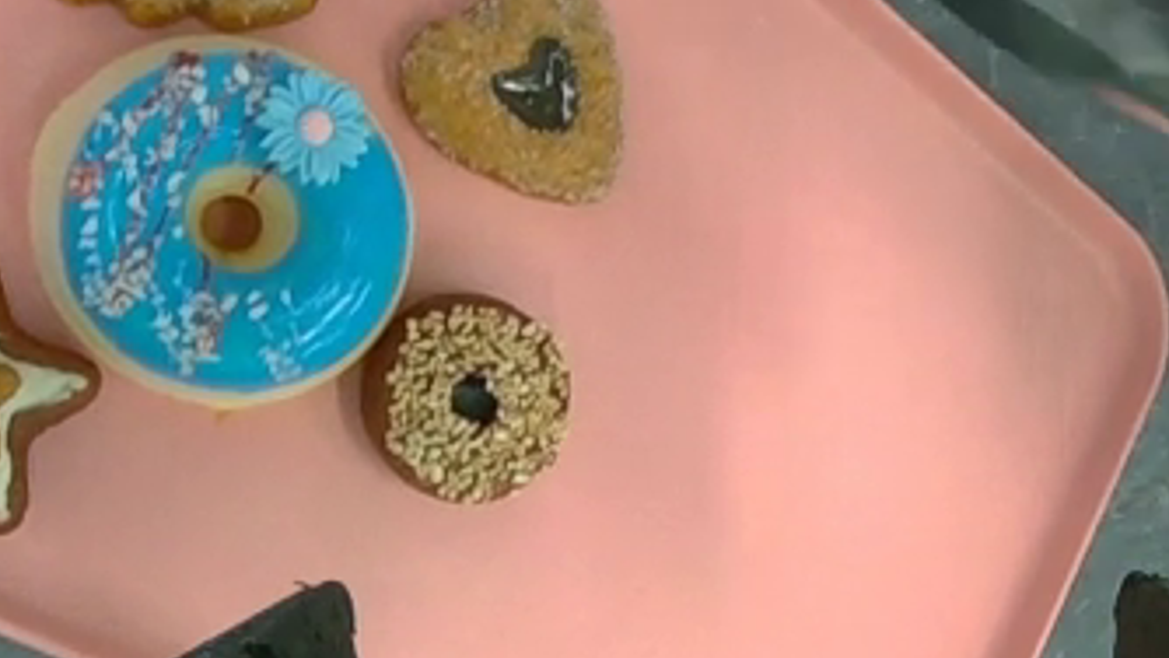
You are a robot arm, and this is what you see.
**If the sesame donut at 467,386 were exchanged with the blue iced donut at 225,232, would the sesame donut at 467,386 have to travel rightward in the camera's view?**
no

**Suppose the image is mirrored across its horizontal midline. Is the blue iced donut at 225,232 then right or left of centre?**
left

